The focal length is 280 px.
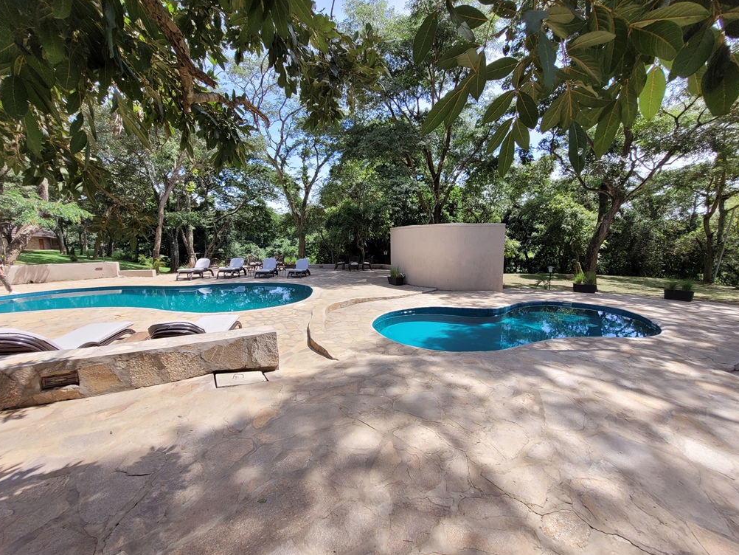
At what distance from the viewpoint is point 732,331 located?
5643 mm

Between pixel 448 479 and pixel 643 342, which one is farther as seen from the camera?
pixel 643 342

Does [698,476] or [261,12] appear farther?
[698,476]

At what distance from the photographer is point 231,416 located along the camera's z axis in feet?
7.65

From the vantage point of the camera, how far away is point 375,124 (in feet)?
42.1

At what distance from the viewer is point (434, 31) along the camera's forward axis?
1.11 meters

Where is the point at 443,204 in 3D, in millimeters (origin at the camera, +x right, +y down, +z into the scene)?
(3978, -3929, 15312)

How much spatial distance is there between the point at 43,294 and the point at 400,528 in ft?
53.3

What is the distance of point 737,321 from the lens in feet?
21.4

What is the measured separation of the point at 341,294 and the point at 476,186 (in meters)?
9.53

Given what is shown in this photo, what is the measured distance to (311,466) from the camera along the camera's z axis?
1773mm

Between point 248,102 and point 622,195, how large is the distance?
46.6 ft

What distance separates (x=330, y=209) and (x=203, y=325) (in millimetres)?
14735

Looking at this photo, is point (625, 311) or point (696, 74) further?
point (625, 311)

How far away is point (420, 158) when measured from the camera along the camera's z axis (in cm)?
1418

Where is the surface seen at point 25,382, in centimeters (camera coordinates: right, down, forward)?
(-297, 91, 245)

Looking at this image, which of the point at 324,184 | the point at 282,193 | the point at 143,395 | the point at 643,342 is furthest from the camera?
the point at 282,193

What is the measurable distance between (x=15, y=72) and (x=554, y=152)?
1596 centimetres

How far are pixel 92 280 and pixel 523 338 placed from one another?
1805 cm

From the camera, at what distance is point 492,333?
7281 millimetres

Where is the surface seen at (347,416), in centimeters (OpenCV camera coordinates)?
(-18, 114, 232)

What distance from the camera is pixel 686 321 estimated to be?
655 cm

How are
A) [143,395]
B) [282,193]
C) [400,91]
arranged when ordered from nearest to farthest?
[143,395], [400,91], [282,193]
